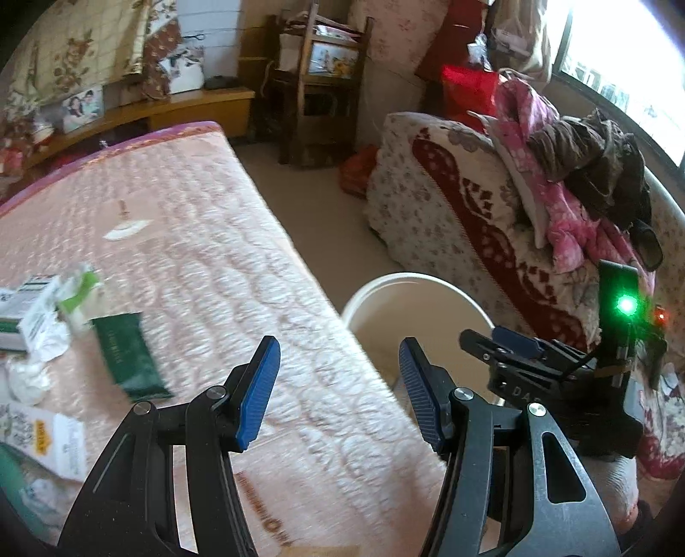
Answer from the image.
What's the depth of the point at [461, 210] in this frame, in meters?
0.591 meters

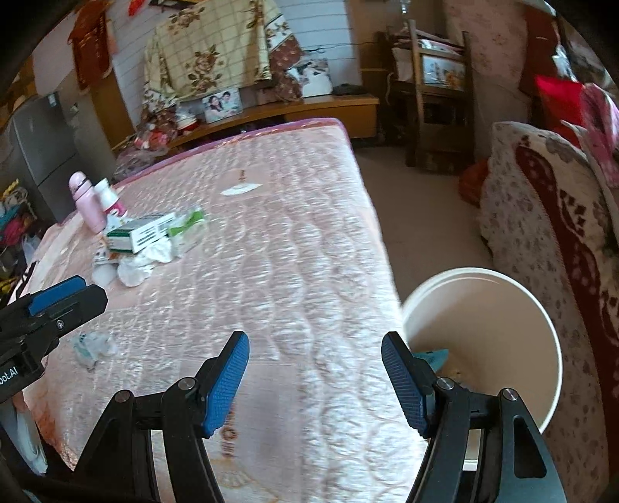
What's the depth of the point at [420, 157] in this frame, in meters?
1.140 meters

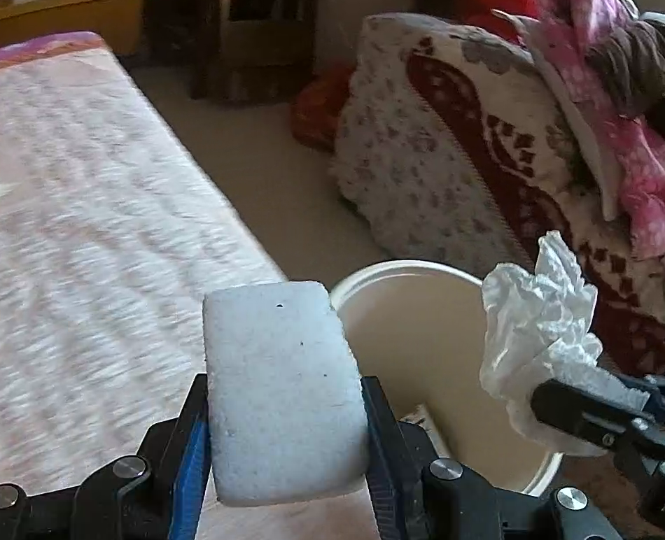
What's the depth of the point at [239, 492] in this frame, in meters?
0.088 meters

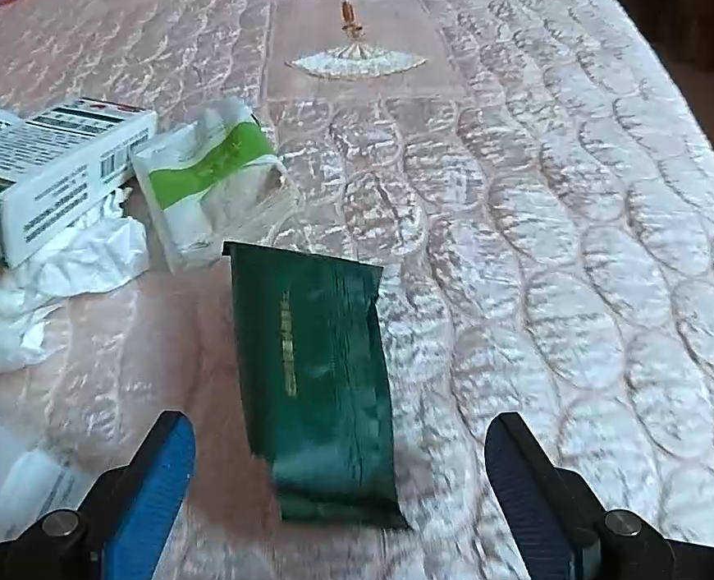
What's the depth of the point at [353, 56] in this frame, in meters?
0.257 meters

